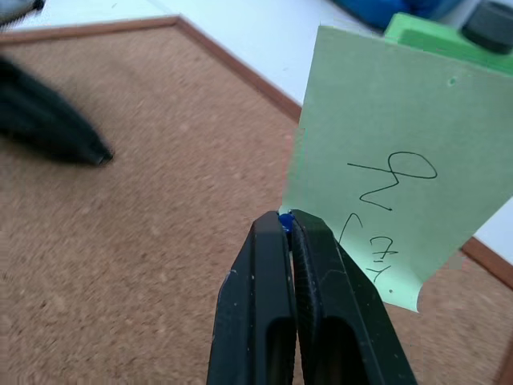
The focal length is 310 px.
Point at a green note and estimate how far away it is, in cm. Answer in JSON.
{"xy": [403, 156], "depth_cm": 8.9}
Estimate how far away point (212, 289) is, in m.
0.140
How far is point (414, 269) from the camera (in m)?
0.116
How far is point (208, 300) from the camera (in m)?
0.136
